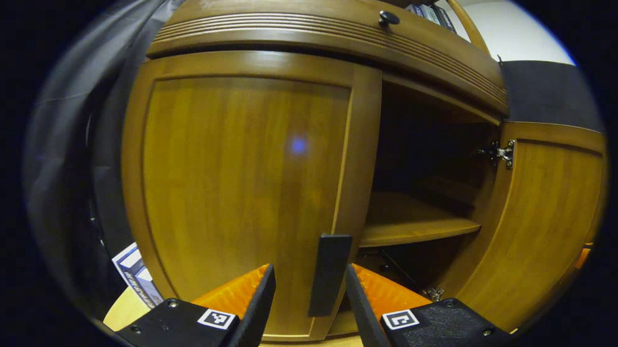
Of the pair the spot at pixel (228, 309) and the spot at pixel (472, 124), the one farther out is the spot at pixel (472, 124).
The spot at pixel (448, 110) is at a depth of 23.6 cm.
From the lens, the spot at pixel (311, 284) is about 20.8 cm away.
In this image, the depth of the spot at pixel (176, 271) is roughly 17.8 cm.
